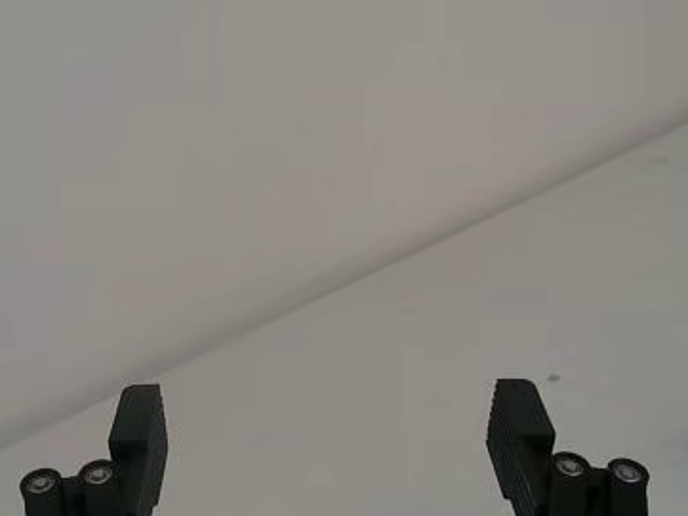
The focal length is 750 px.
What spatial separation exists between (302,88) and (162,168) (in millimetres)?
103

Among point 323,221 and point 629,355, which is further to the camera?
point 323,221

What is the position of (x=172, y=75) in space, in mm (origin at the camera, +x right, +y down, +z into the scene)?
(-93, -98, 410)

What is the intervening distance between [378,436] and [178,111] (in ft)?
0.683

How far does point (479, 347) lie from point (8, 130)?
10.76 inches

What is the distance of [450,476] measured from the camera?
335 millimetres

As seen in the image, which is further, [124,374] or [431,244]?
[431,244]

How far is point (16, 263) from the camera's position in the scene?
15.10 inches

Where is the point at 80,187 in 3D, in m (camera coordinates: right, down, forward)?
(-0.140, -0.037, 0.395)

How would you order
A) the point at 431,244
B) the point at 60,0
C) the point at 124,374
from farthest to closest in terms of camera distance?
the point at 431,244, the point at 124,374, the point at 60,0

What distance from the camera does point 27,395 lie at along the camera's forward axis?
1.337ft

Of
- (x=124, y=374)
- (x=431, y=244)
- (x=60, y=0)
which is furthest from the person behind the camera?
(x=431, y=244)

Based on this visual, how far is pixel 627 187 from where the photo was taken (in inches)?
23.79

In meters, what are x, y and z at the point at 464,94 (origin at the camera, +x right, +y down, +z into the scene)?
(0.084, -0.115, 0.547)

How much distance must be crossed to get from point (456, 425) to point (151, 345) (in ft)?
0.642

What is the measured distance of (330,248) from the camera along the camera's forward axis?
1.718 feet

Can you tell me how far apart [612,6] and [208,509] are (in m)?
0.480

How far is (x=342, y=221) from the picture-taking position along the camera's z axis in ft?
1.719

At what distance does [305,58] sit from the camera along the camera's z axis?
1.523ft

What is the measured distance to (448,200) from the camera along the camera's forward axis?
1.883 ft

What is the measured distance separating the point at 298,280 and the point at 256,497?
7.90 inches

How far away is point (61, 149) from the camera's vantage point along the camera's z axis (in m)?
0.382

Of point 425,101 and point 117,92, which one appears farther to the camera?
point 425,101
